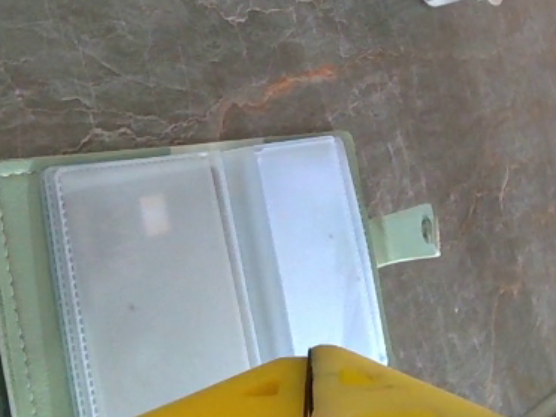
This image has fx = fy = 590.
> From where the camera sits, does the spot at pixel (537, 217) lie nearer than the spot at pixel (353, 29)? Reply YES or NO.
NO
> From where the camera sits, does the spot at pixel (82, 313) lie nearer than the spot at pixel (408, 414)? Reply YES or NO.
NO
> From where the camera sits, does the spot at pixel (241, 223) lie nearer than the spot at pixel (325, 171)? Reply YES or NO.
YES
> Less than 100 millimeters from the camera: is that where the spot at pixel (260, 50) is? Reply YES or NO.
NO
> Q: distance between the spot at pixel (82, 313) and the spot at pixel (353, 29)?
192 millimeters
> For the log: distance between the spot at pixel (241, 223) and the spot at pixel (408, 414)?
119 millimeters
